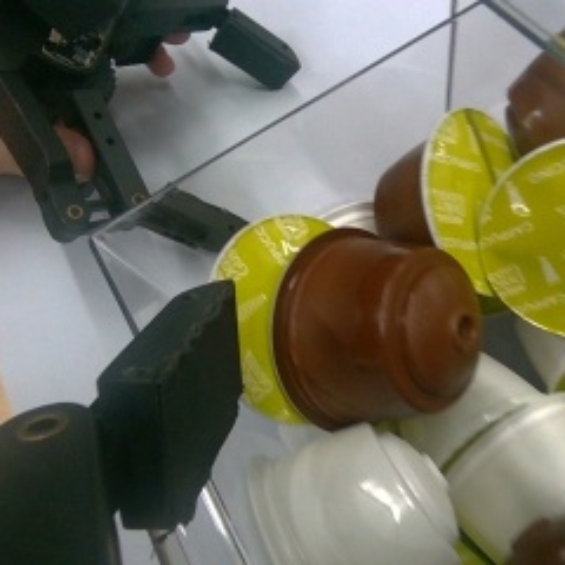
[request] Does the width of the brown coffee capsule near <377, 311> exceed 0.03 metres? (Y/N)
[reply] Y
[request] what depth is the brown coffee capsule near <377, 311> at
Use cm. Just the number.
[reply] 10.4
